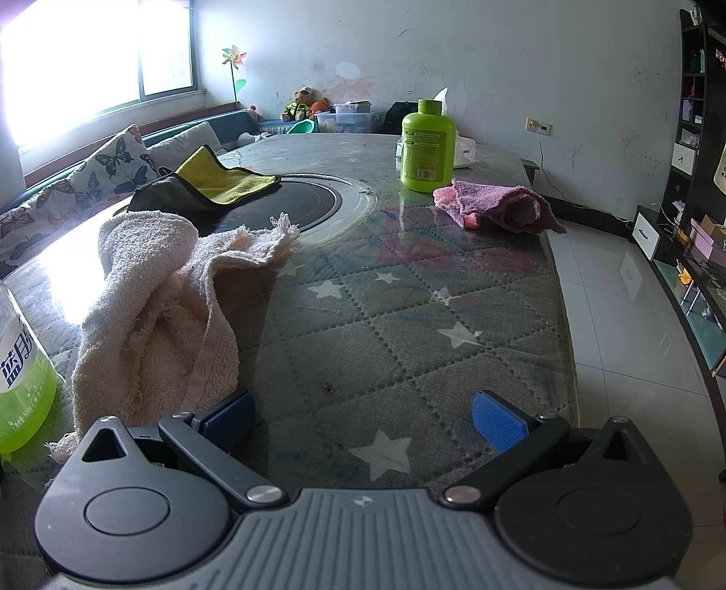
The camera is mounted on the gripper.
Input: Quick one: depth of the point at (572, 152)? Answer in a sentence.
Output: Measured from the camera, the point at (572, 152) is 174 cm away.
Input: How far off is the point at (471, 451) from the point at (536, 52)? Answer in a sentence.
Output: The segment joining the point at (536, 52) and the point at (471, 451) has a length of 238 cm.
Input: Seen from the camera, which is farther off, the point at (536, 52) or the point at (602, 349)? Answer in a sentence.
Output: Of the point at (536, 52) and the point at (602, 349), the more remote from the camera is the point at (536, 52).
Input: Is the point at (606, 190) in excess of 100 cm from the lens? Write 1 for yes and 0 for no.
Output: 1
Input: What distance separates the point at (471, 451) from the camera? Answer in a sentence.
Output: The point at (471, 451) lies at roughly 14 cm from the camera.
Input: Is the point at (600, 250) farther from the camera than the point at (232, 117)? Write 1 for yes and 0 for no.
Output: 0
